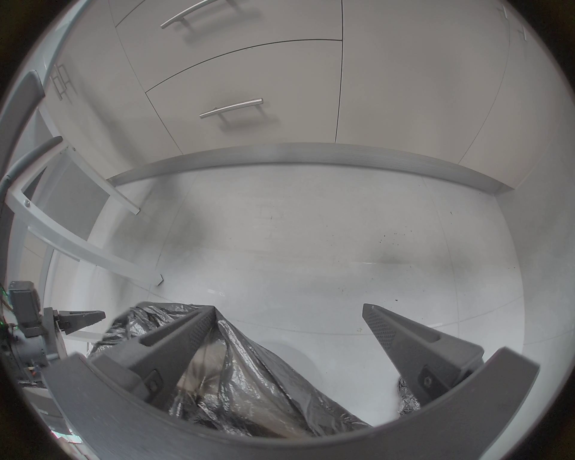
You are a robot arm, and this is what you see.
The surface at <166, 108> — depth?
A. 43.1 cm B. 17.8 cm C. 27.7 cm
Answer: C
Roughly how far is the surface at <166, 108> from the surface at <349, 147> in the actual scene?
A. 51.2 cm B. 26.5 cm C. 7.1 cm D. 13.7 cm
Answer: A
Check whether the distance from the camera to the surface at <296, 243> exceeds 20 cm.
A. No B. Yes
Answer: B
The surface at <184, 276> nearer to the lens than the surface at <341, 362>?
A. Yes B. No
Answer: B
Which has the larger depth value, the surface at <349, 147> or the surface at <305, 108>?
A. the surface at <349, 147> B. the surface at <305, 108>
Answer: A
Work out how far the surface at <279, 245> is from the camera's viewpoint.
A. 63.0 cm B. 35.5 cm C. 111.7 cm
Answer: B
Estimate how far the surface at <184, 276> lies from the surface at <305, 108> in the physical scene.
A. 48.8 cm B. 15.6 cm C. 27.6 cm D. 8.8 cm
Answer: A
